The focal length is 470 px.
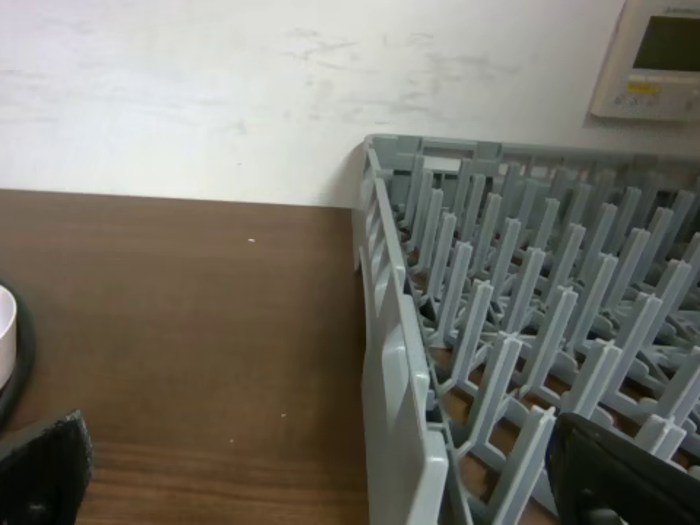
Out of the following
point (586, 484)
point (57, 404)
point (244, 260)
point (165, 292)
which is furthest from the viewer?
point (244, 260)

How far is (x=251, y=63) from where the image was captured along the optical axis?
52.8 centimetres

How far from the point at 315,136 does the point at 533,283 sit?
1.040 ft

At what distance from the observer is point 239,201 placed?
61.1 cm

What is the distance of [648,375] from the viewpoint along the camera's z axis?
1.211ft

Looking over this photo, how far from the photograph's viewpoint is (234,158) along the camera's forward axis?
582 mm

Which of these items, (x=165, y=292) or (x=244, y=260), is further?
(x=244, y=260)

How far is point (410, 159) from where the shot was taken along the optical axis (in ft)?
1.809

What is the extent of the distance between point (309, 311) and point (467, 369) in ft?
0.485

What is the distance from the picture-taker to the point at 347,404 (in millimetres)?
329

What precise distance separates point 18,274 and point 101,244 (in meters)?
0.085

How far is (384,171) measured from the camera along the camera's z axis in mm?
542

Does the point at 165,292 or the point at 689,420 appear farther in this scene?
the point at 165,292

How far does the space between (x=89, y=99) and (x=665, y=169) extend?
0.671 metres

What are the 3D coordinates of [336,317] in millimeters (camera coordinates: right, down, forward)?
(-13, 48, 416)

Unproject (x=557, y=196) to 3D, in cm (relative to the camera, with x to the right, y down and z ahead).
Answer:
(24.4, -7.9, 57.9)

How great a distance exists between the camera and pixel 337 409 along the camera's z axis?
0.325 m

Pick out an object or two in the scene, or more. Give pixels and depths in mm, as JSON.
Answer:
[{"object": "grey rack", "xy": [550, 336], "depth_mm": 322}]
